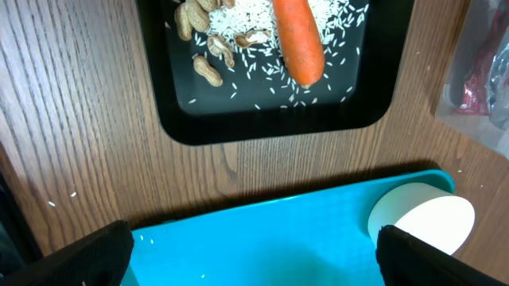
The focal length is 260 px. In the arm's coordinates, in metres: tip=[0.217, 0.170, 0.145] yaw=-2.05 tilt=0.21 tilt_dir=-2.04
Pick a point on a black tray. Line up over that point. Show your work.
Black tray: pixel (225, 120)
Spot straight below the gripper: (218, 108)
Gap right in the picture ≈ 0.005 m
Gap up in the picture ≈ -0.010 m
Picture right, in the arm's axes = (cos(yaw), sin(yaw)) = (cos(-2.05), sin(-2.05)) = (-0.461, -0.887)
Picture up, in the arm's axes = (-sin(yaw), cos(yaw)) = (0.887, -0.461)
Move = gap right * picture right + gap up * picture up = 0.005 * (-0.461, -0.887) + (-0.010) * (0.887, -0.461) = (-0.011, 0.000) m
Goal = tip + move = (0.217, 0.170) + (-0.011, 0.000) = (0.206, 0.170) m
Length of the move = sqrt((-0.011)^2 + 0.000^2) = 0.011 m
Already lined up (within 0.02 m)? 0.011 < 0.02, so yes
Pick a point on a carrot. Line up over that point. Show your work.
Carrot: pixel (299, 35)
Spot straight below the gripper: (218, 108)
Gap right in the picture ≈ 0.058 m
Gap up in the picture ≈ 0.062 m
Picture right, in the arm's axes = (cos(yaw), sin(yaw)) = (cos(-2.05), sin(-2.05)) = (-0.461, -0.887)
Picture up, in the arm's axes = (-sin(yaw), cos(yaw)) = (0.887, -0.461)
Move = gap right * picture right + gap up * picture up = 0.058 * (-0.461, -0.887) + 0.062 * (0.887, -0.461) = (0.028, -0.080) m
Goal = tip + move = (0.217, 0.170) + (0.028, -0.080) = (0.245, 0.090) m
Length of the move = sqrt(0.028^2 + (-0.080)^2) = 0.085 m
Already lined up (within 0.02 m)? 0.085 >= 0.02, so no
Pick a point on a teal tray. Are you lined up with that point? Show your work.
Teal tray: pixel (292, 241)
Spot straight below the gripper: (218, 108)
Gap right in the picture ≈ 0.082 m
Gap up in the picture ≈ -0.178 m
Picture right, in the arm's axes = (cos(yaw), sin(yaw)) = (cos(-2.05), sin(-2.05)) = (-0.461, -0.887)
Picture up, in the arm's axes = (-sin(yaw), cos(yaw)) = (0.887, -0.461)
Move = gap right * picture right + gap up * picture up = 0.082 * (-0.461, -0.887) + (-0.178) * (0.887, -0.461) = (-0.196, 0.009) m
Goal = tip + move = (0.217, 0.170) + (-0.196, 0.009) = (0.021, 0.179) m
Length of the move = sqrt((-0.196)^2 + 0.009^2) = 0.196 m
Lined up (within 0.02 m)? 0.196 >= 0.02, so no
